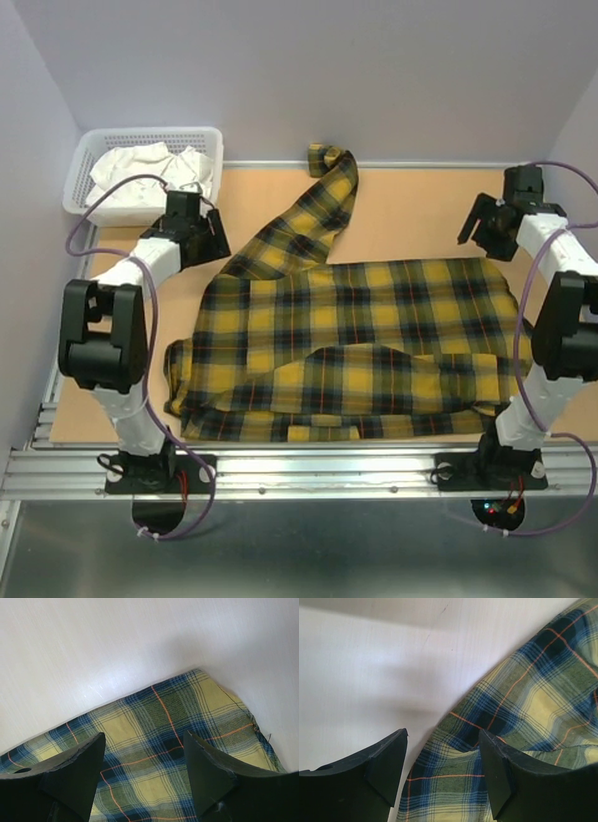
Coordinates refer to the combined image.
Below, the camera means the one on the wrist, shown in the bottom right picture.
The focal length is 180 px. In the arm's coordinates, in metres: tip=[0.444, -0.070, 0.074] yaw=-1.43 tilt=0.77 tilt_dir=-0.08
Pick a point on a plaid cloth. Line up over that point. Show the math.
Plaid cloth: at (523, 705)
Where the gripper would land: (434, 721)
Error right in the image ≈ 0.098 m
Error up in the image ≈ 0.015 m
Image right, in the arm's axes = (cos(yaw), sin(yaw)) = (cos(-1.43), sin(-1.43)) = (0.140, -0.990)
Image up, in the arm's axes = (-sin(yaw), cos(yaw)) = (0.990, 0.140)
Move = error right · image right + error up · image up = 0.098 · (0.140, -0.990) + 0.015 · (0.990, 0.140) = (0.029, -0.095) m
New position = tip + move = (0.444, -0.070) + (0.029, -0.095) = (0.473, -0.165) m
Length of the move = √(0.029² + (-0.095)²) = 0.099 m
Lined up to begin with (within 0.02 m)? 0.099 ≥ 0.02, so no
